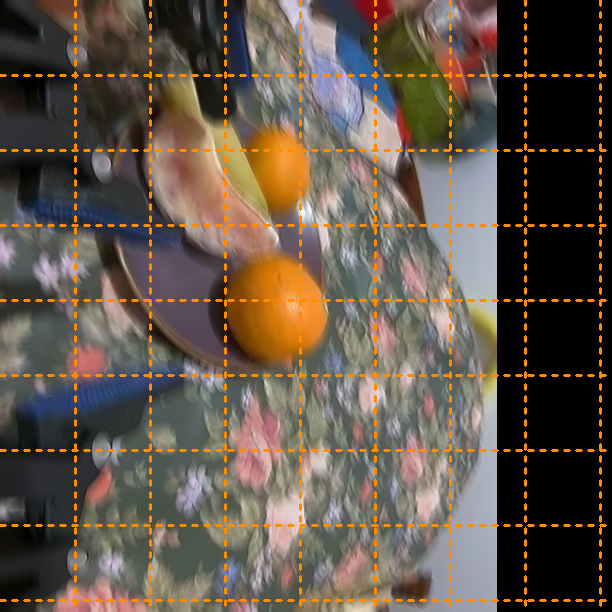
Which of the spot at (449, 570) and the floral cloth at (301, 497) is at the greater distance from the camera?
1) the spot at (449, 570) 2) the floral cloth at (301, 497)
1
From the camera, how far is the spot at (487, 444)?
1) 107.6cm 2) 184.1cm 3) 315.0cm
1
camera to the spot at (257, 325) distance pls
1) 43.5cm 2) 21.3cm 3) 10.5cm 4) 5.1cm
2
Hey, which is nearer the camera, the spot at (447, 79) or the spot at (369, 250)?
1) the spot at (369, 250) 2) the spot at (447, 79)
1
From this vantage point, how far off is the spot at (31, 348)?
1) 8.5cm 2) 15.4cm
2
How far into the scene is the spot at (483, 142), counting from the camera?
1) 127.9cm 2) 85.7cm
1
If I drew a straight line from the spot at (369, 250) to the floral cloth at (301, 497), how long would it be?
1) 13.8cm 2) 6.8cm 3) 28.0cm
3
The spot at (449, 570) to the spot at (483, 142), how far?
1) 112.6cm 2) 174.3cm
2
